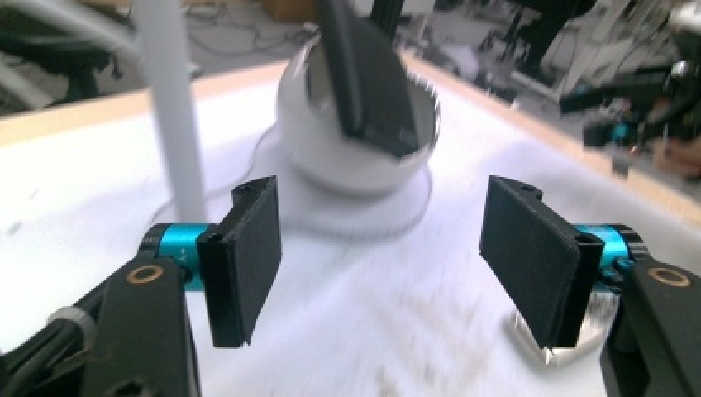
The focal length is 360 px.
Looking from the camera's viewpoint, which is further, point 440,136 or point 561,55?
point 561,55

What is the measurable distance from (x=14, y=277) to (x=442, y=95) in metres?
0.506

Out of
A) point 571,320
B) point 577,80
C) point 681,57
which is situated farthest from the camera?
point 577,80

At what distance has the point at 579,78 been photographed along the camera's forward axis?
95.10 inches

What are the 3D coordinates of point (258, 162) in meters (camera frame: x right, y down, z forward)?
(-0.080, -0.031, 0.313)

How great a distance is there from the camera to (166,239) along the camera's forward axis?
0.082m

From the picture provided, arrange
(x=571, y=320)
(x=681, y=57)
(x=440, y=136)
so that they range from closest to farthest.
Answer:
(x=571, y=320), (x=681, y=57), (x=440, y=136)

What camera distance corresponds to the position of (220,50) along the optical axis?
1.950 m

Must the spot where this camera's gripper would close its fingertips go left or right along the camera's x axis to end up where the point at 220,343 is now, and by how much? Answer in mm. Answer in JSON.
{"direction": "left", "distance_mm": 39}

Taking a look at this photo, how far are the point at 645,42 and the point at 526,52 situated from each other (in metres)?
0.703

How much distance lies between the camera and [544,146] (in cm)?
48.1

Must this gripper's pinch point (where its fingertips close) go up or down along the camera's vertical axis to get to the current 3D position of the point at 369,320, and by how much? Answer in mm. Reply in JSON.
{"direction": "down", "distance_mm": 73}

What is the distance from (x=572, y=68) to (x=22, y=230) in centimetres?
290.4

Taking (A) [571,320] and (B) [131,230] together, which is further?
(B) [131,230]

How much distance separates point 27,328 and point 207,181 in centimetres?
14.7

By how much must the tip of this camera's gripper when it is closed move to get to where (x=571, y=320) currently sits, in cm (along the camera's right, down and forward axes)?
(3.8, 1.9, -3.7)

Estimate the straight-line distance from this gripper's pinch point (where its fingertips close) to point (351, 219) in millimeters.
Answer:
172

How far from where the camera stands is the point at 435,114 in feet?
0.995

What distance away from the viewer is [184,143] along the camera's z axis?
7.73 inches

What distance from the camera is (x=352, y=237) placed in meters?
0.284

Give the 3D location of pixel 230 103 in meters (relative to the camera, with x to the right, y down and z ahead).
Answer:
(-0.132, -0.105, 0.394)

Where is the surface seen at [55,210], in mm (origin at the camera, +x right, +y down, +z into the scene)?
(-207, 9, 250)

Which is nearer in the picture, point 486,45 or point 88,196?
point 88,196

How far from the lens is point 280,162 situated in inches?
12.51

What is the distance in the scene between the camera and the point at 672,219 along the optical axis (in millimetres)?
415

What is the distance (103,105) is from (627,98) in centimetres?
53.7

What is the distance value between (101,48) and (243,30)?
4.833 feet
